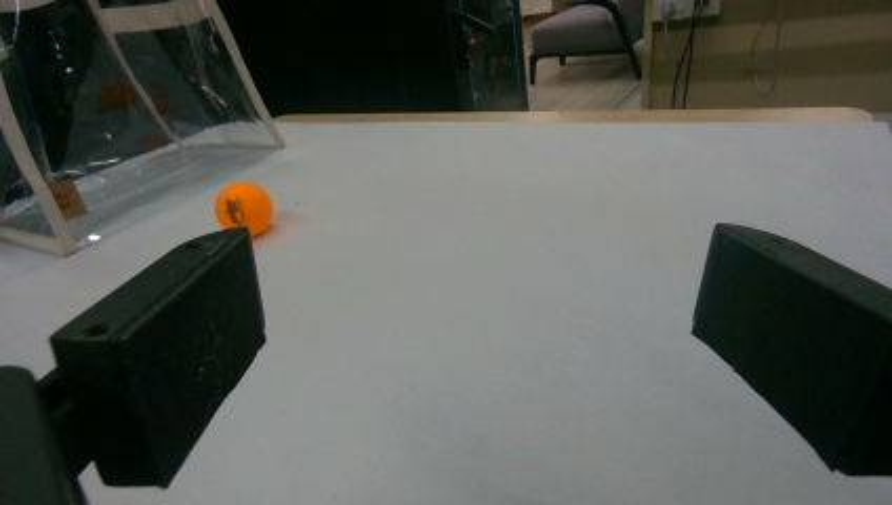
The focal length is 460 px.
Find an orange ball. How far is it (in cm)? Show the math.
Pixel: (242, 209)
Edges: (217, 197), (272, 217)
Size in pixels = sqrt((272 - 217)^2 + (217 - 197)^2) = 59 px
Physical size: about 4.0 cm
Distance = focal length * physical size / size in pixels = 460 * 4.0 / 59 = 31.2 cm
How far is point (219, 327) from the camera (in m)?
0.08
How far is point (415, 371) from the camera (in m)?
0.20
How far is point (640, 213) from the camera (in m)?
0.27
